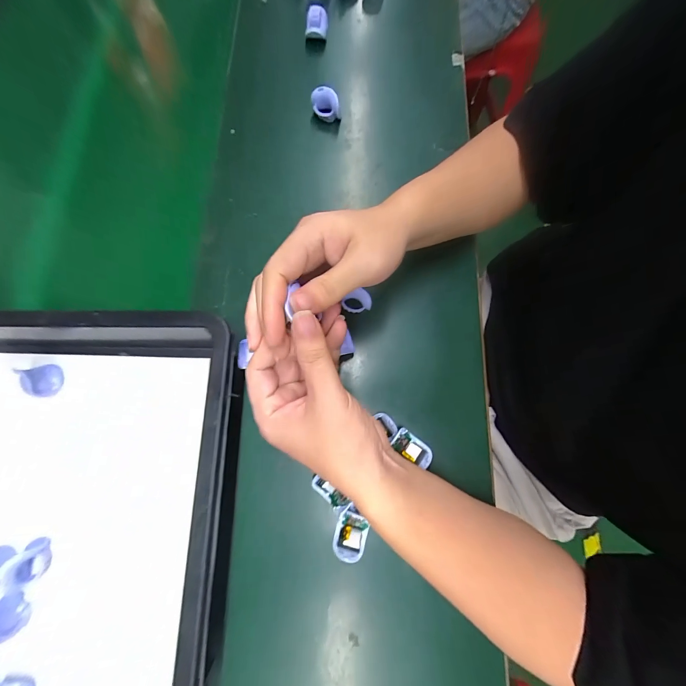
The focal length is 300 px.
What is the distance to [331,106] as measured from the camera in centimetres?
40.5

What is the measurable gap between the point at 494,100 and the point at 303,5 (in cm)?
77.0

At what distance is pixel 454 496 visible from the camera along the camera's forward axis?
258 millimetres

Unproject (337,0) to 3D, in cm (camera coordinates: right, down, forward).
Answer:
(-0.9, -53.2, 47.0)

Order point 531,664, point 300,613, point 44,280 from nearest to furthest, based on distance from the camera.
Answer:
point 531,664 → point 300,613 → point 44,280

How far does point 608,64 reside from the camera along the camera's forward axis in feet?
1.264

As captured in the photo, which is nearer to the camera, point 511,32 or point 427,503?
point 427,503

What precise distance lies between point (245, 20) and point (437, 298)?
631 millimetres

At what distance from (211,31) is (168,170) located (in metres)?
0.370

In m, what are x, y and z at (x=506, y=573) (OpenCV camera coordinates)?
(0.126, 0.177, 0.233)

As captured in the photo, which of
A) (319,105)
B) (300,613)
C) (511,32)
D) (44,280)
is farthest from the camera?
(44,280)

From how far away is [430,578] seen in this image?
0.229 metres

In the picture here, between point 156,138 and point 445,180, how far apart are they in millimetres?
923

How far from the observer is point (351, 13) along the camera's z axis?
48.6cm

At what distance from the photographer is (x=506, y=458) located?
435 millimetres

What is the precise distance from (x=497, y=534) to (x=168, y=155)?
1.153 metres

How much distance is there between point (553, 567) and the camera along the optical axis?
0.244 metres

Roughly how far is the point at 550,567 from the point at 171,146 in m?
1.183

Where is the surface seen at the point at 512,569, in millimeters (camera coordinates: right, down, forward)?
(131, 175, 235)

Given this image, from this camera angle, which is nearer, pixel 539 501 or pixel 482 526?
pixel 482 526

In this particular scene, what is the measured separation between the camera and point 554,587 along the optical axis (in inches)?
9.15

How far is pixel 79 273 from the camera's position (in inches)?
37.41

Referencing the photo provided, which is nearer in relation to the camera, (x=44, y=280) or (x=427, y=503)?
(x=427, y=503)
